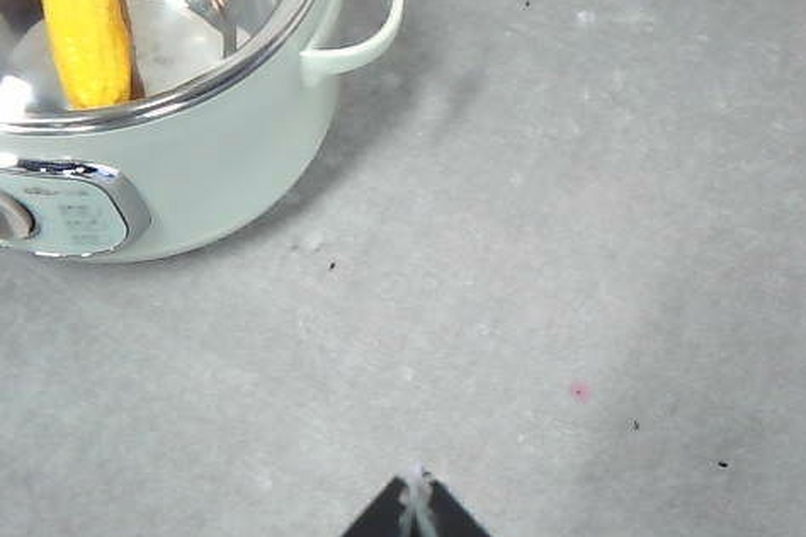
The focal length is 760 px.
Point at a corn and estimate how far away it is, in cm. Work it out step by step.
Location: (82, 29)
Endpoints: (47, 29), (125, 10)
Apparent size = sqrt((125 - 47)**2 + (29 - 10)**2) = 80 px
Real size ~ 3.7 cm
Depth = focal length * real size / apparent size = 760 * 3.7 / 80 = 35.1 cm
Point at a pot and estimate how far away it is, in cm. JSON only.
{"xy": [189, 165], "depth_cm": 34.6}
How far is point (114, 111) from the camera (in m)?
0.307
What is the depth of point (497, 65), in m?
0.506
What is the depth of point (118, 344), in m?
0.412
